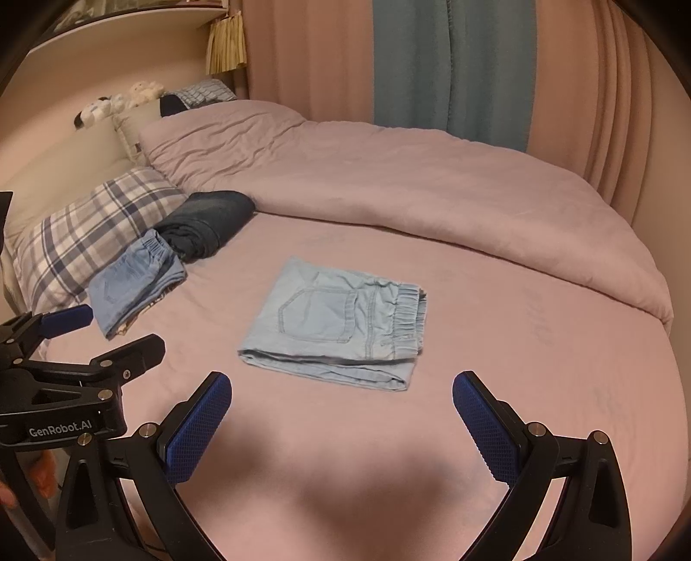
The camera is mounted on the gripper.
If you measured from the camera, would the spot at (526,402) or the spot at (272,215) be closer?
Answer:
Closer: the spot at (526,402)
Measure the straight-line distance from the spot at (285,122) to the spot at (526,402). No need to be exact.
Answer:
146 cm or so.
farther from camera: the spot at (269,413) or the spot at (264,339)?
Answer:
The farther one is the spot at (264,339).
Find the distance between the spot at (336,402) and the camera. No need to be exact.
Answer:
Around 30 cm.
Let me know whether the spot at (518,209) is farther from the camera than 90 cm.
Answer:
no
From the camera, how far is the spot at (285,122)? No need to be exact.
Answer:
The depth is 115 cm.
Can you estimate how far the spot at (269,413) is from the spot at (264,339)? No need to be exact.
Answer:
~11 cm
